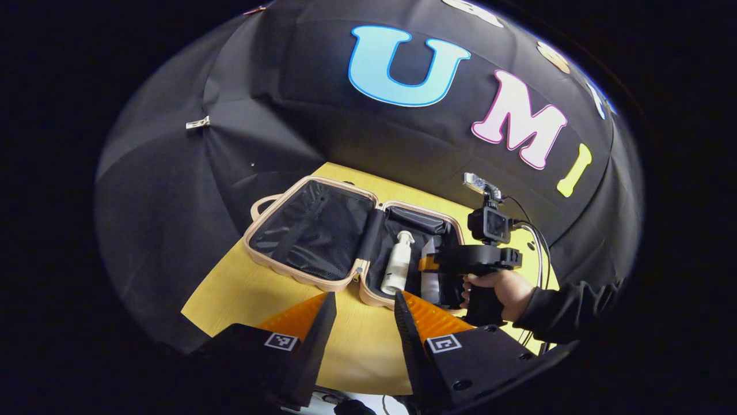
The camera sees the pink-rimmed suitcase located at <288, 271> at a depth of 29.7 centimetres.
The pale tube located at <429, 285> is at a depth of 34.0 centimetres.
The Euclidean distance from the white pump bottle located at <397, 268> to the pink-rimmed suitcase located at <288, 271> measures 21.5 centimetres.
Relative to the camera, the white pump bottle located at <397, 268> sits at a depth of 36.0 centimetres.
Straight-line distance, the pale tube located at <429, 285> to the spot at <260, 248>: 35.3 centimetres.
